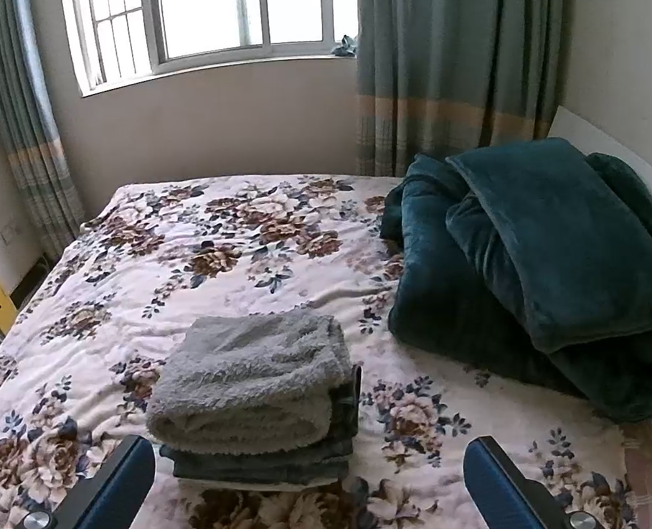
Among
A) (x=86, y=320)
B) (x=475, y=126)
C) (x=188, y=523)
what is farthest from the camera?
(x=475, y=126)

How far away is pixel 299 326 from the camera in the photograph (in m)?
0.703

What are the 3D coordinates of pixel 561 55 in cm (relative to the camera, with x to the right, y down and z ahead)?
(102.6, -97.4, 125.9)

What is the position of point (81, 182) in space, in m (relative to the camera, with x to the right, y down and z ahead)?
(-1.390, -0.536, 1.850)

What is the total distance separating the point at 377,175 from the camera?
1.701m

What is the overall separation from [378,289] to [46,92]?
6.157ft

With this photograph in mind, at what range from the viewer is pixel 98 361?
2.746 feet

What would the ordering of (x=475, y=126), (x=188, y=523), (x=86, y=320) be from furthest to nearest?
(x=475, y=126)
(x=86, y=320)
(x=188, y=523)

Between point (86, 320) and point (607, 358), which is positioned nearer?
point (607, 358)

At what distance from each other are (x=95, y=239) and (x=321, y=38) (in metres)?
1.305

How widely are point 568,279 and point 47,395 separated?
1.234 m

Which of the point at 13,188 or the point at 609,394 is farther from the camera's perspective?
the point at 13,188

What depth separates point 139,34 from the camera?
5.026 feet

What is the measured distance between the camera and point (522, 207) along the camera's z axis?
811mm

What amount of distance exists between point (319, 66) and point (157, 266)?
41.77 inches

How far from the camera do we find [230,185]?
1.547m

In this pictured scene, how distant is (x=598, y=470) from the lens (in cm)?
59.9

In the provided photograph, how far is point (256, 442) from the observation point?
56.8 cm

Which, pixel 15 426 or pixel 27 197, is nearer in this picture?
pixel 15 426

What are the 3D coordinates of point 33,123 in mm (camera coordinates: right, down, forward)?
(-1444, -803, 1425)

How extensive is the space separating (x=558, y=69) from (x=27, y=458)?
2.266 meters

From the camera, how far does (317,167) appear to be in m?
1.786

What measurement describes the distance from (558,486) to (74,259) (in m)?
1.628
